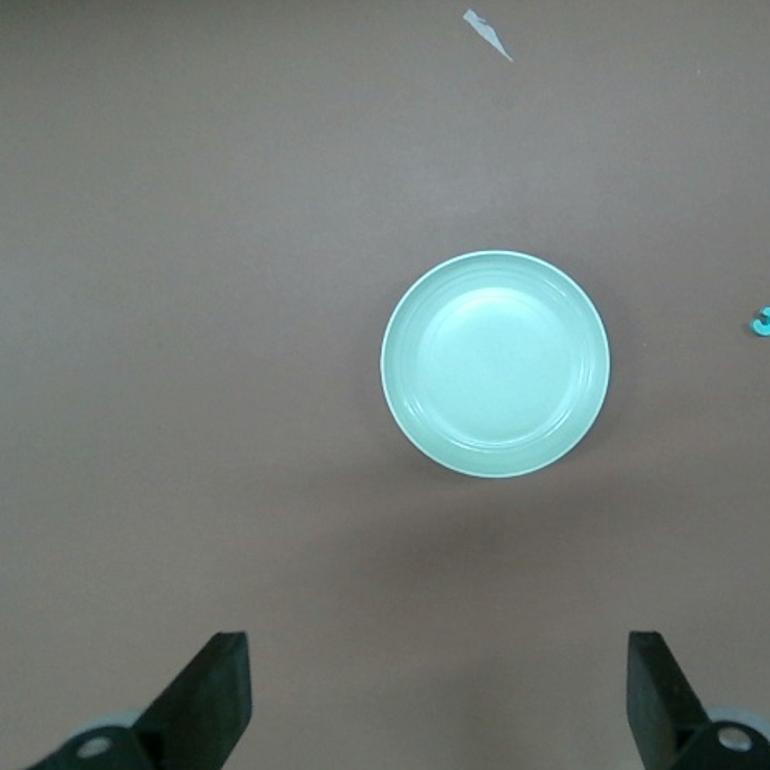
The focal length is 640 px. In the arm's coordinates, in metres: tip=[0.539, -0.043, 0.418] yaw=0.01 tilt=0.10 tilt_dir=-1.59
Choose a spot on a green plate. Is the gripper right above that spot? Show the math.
Green plate: pixel (496, 342)
Spot straight below the gripper: (470, 384)
Error right in the picture ≈ 0.024 m
Error up in the picture ≈ 0.037 m
Picture right, in the arm's axes = (cos(yaw), sin(yaw)) = (cos(0.01), sin(0.01)) = (1.000, 0.010)
Picture up, in the arm's axes = (-sin(yaw), cos(yaw)) = (-0.010, 1.000)
Move = error right × picture right + error up × picture up = 0.024 × (1.000, 0.010) + 0.037 × (-0.010, 1.000) = (0.024, 0.037) m
Goal = tip + move = (0.539, -0.043) + (0.024, 0.037) = (0.563, -0.006) m
Length of the move = √(0.024² + 0.037²) = 0.044 m
Lined up (within 0.02 m)? 0.044 ≥ 0.02, so no
